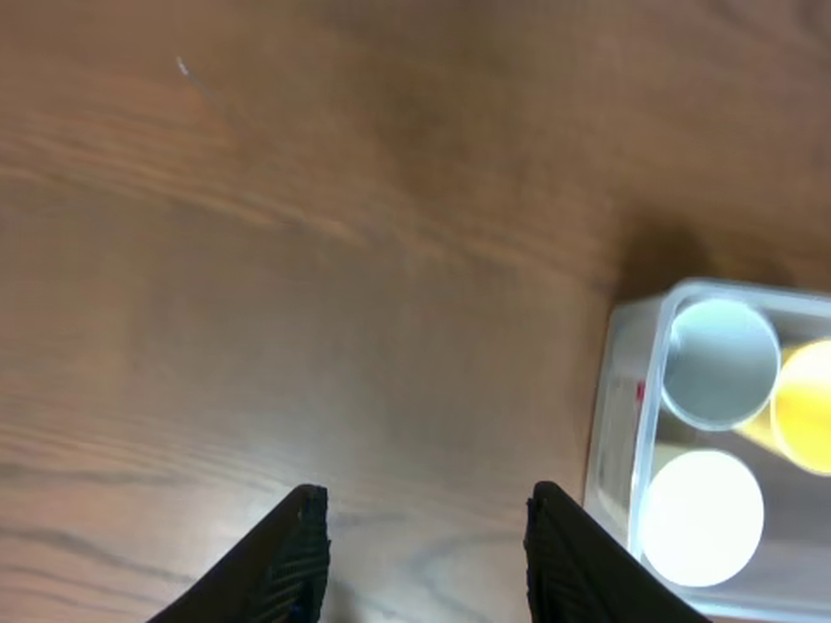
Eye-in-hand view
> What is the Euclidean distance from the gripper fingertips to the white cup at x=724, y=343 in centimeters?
About 32 centimetres straight-line.
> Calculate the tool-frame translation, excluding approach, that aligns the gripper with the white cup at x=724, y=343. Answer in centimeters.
Move the gripper 20 centimetres to the right and 10 centimetres down.
